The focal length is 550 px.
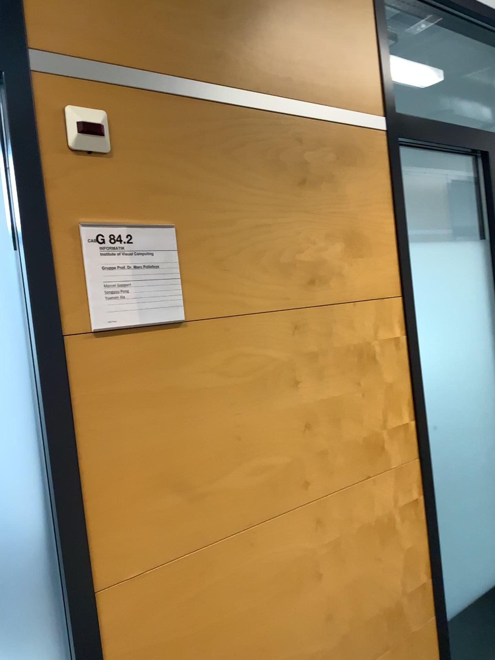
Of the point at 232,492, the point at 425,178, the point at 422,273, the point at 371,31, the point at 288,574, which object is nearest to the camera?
the point at 232,492

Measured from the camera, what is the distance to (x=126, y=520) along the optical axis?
1104mm

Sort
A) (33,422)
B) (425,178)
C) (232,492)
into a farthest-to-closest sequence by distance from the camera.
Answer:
(425,178) > (232,492) > (33,422)

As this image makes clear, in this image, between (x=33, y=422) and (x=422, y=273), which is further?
(x=422, y=273)

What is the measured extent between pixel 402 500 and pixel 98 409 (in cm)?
102

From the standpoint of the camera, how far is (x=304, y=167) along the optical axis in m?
1.47

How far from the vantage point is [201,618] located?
120 centimetres

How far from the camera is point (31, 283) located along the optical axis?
1.01m

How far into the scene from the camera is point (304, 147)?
1.47 meters

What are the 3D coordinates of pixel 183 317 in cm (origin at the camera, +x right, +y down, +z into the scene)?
(-14, -1, 121)

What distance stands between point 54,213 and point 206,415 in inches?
21.1

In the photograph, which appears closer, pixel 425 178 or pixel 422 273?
pixel 422 273

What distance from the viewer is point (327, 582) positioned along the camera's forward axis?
1441mm

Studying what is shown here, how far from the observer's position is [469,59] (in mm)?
4121

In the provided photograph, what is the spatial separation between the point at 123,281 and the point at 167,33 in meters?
0.57

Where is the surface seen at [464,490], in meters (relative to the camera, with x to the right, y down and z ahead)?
(0.75, 0.57, 1.88)

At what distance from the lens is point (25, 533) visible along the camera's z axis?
101cm

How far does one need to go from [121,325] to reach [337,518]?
2.66 ft

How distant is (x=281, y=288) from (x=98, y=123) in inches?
22.8

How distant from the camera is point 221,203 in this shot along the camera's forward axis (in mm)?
1294

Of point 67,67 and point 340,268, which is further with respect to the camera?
point 340,268

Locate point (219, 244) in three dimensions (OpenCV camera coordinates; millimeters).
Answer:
(-64, -182, 1282)

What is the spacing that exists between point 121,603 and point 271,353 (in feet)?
2.08
